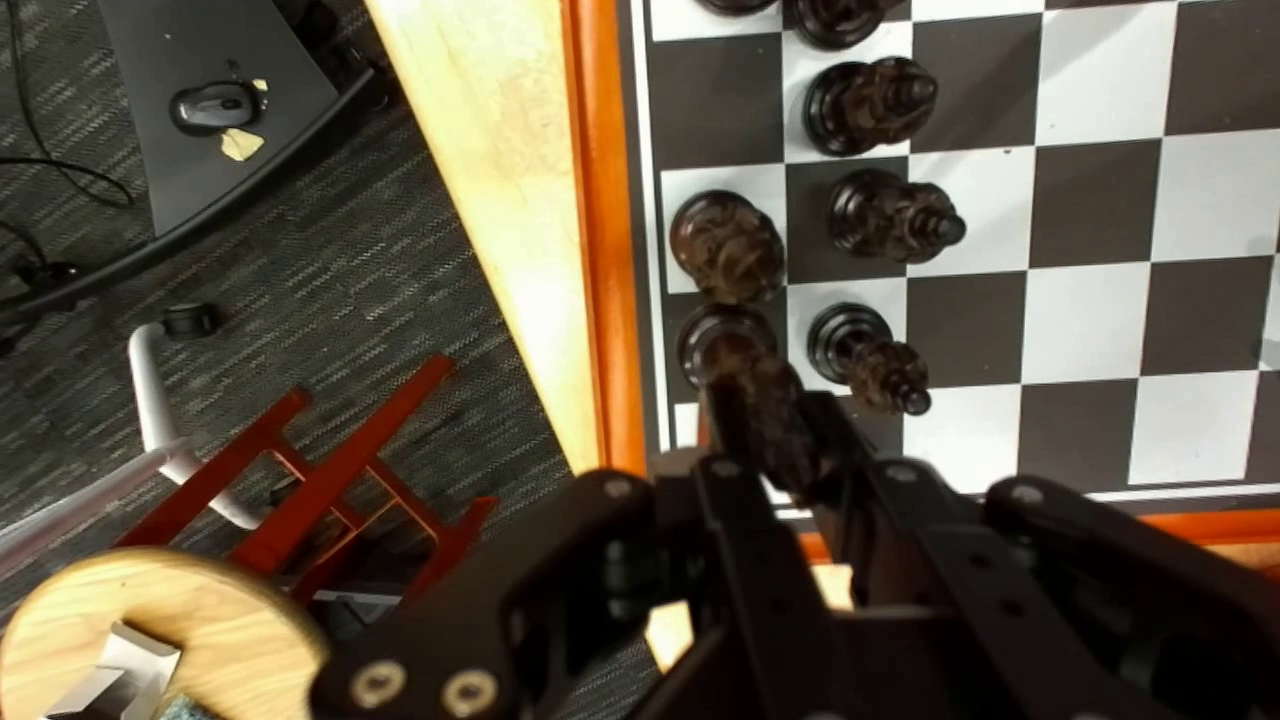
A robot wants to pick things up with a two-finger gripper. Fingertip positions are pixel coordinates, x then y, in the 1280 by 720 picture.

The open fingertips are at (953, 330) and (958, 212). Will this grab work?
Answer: No

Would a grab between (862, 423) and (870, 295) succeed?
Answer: Yes

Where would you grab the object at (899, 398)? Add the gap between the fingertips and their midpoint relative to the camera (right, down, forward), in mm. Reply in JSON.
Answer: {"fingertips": [[820, 408], [918, 307]], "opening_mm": 42, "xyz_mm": [69, 0, 222]}

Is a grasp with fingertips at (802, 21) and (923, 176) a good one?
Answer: No

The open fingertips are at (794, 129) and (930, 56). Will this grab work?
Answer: Yes

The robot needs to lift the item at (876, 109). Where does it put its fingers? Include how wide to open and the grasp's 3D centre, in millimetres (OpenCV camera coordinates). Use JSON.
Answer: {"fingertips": [[769, 182], [975, 31]], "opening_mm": 66, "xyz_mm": [63, -69, 202]}

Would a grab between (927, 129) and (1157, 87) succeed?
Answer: No

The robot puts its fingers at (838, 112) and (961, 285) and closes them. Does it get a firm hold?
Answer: No

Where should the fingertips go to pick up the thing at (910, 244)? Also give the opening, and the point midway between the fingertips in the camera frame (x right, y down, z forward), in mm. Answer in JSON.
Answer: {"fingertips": [[844, 255], [963, 187]], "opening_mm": 35, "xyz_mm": [71, -38, 200]}

